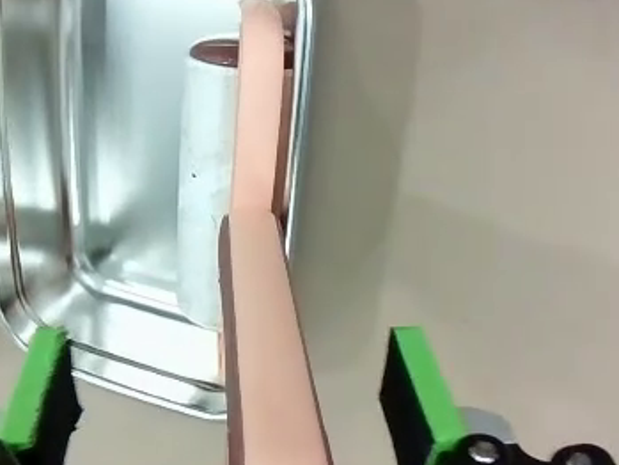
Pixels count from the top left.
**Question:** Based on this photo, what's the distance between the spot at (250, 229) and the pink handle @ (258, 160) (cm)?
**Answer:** They're about 2.3 centimeters apart.

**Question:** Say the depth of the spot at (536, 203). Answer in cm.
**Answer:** It's about 23.4 centimeters away.

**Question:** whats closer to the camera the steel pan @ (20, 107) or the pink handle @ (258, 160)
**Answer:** The pink handle is closest.

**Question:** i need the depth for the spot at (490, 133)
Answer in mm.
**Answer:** Depth: 228 millimeters.

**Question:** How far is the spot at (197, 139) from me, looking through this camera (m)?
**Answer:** About 0.208 meters from the camera.

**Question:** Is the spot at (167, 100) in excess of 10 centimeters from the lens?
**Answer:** yep

